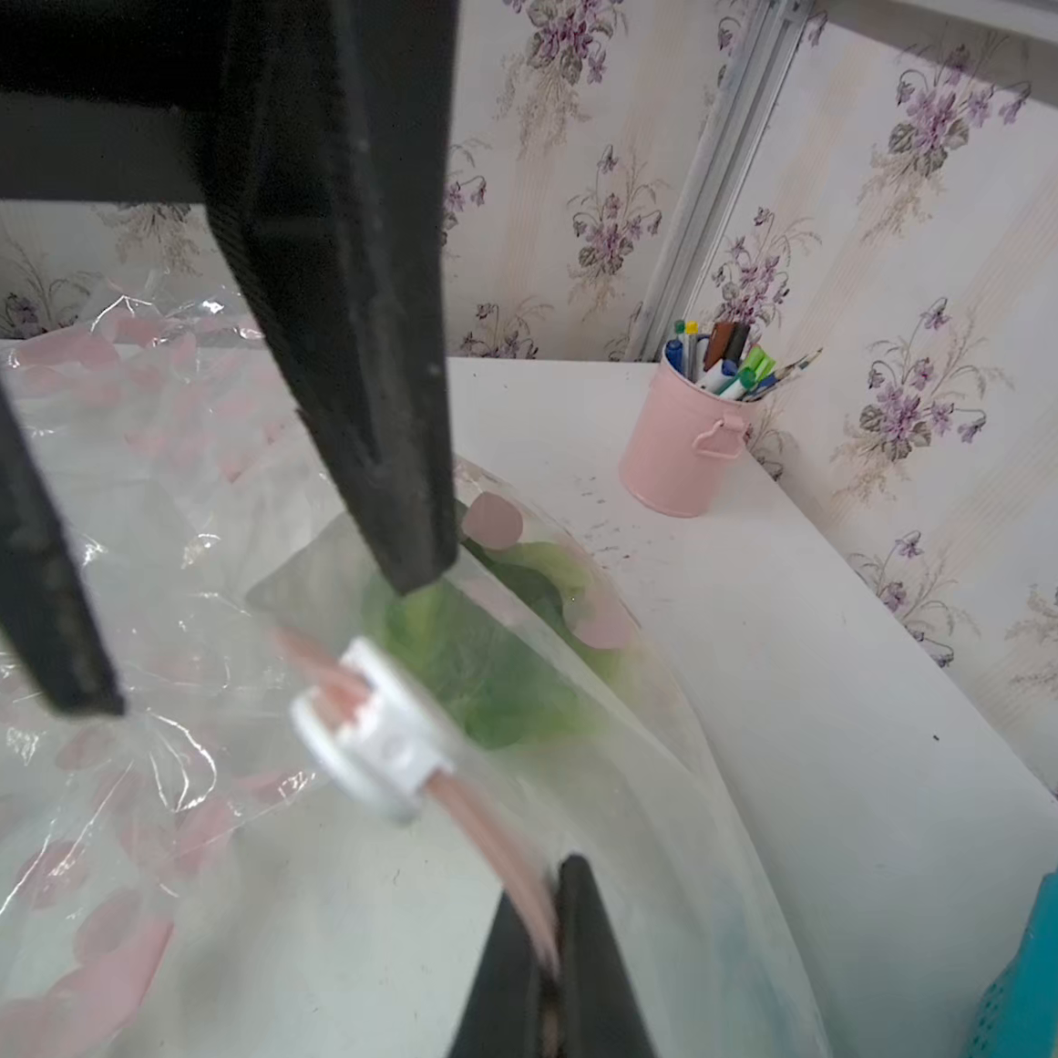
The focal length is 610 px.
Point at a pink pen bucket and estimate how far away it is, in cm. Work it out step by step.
Location: (686, 442)
Edges: (646, 505), (707, 392)
Apparent size = √((707 − 646)² + (505 − 392)²) = 128 px
True size ≈ 11.0 cm
Depth = focal length × true size ÷ apparent size = 610 × 11.0 ÷ 128 = 52.4 cm
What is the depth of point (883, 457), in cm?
57.6
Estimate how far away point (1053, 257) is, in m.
0.453
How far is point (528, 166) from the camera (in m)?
0.621
